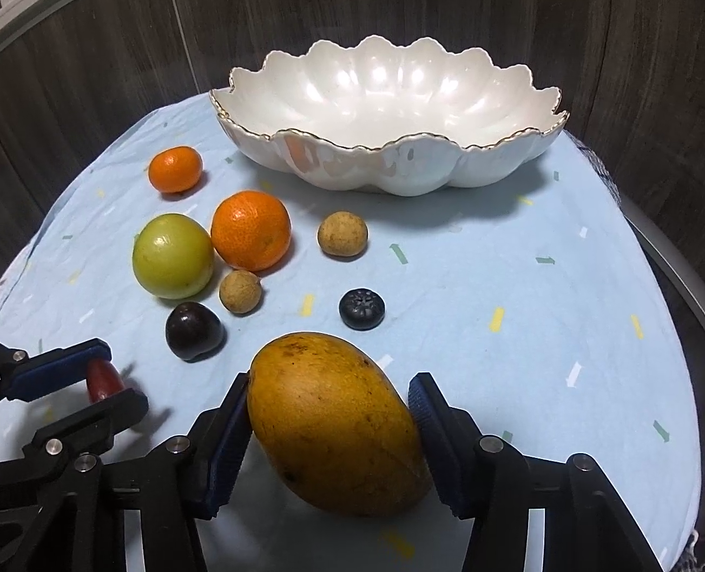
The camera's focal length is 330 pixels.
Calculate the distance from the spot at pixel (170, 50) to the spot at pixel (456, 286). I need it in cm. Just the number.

55.2

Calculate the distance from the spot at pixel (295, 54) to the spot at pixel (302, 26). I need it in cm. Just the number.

5.5

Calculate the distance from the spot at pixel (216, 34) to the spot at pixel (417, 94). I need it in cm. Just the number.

35.8

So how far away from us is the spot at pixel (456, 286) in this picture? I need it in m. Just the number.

0.171

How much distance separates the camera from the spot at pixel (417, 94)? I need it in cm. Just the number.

31.3

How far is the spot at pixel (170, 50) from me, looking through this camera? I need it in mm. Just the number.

376

